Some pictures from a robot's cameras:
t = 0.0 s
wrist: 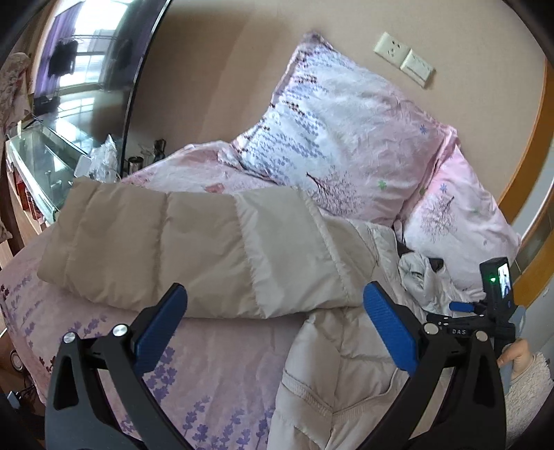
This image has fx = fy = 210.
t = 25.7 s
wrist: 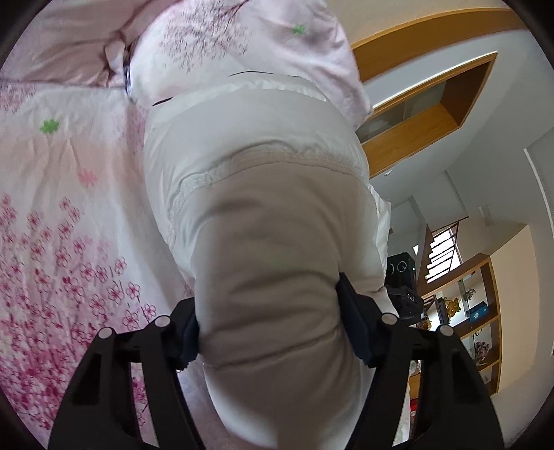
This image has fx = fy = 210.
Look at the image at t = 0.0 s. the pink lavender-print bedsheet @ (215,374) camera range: 14.5cm.
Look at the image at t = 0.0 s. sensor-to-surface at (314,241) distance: 24.7cm.
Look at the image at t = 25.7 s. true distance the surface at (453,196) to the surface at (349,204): 434.8cm.
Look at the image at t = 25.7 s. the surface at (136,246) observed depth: 14.4cm.
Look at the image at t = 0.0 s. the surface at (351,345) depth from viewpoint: 18.8cm.
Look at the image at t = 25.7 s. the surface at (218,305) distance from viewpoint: 8.3cm.
